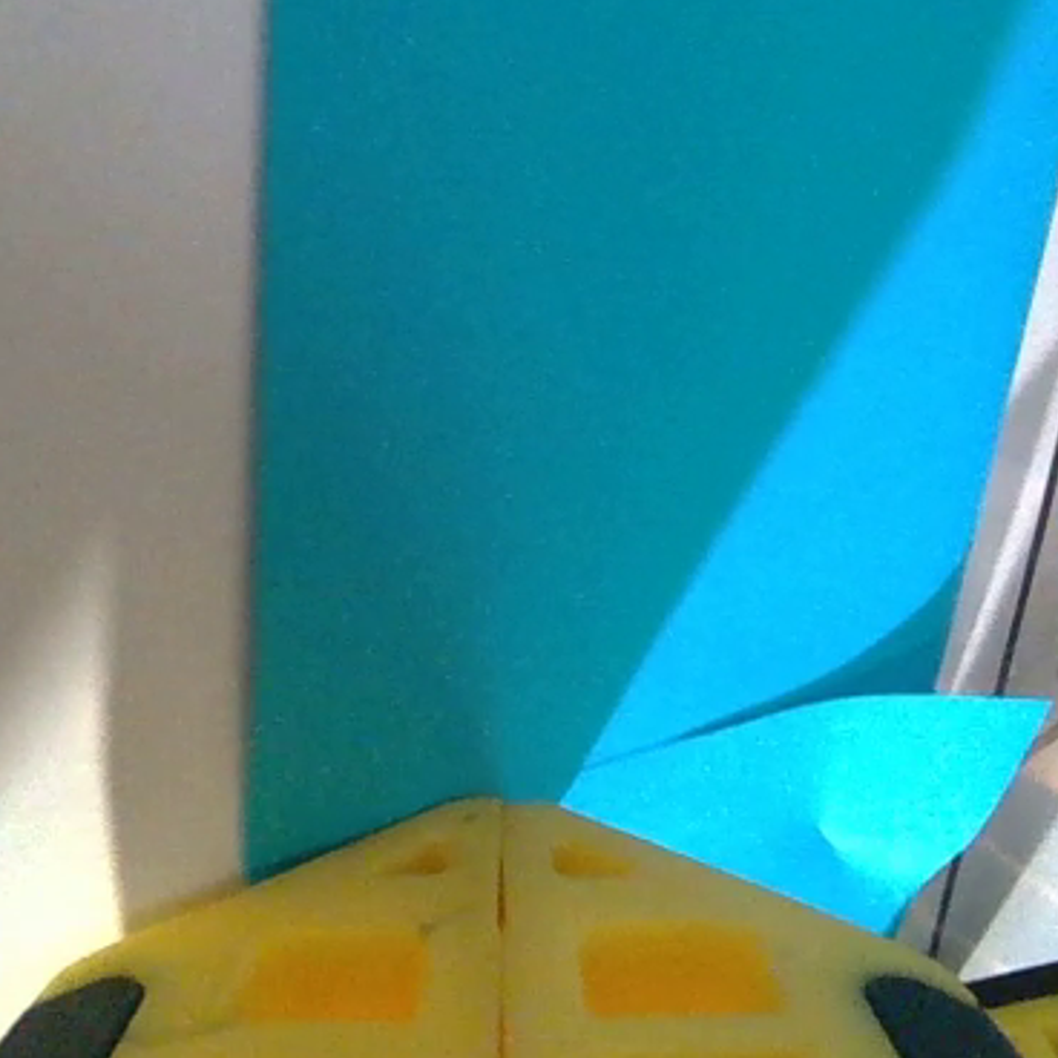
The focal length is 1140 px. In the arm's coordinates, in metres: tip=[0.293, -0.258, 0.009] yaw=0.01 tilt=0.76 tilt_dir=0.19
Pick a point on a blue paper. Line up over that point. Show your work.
Blue paper: at (835, 803)
Going straight down, the gripper lands at: (480, 849)
Error right in the picture ≈ 0.052 m
Error up in the picture ≈ -0.020 m (measured in the arm's xy plane; from this camera angle, the point appears above the landing spot)
Picture right, in the arm's axes = (cos(yaw), sin(yaw)) = (cos(0.01), sin(0.01)) = (1.000, 0.010)
Picture up, in the arm's axes = (-sin(yaw), cos(yaw)) = (-0.010, 1.000)
Move = error right × picture right + error up × picture up = 0.052 × (1.000, 0.010) + (-0.020) × (-0.010, 1.000) = (0.052, -0.019) m
New position = tip + move = (0.293, -0.258) + (0.052, -0.019) = (0.345, -0.277) m
Distance to move = √(0.052² + (-0.019)²) = 0.055 m
Lined up already (within 0.02 m)? 0.055 ≥ 0.02, so no
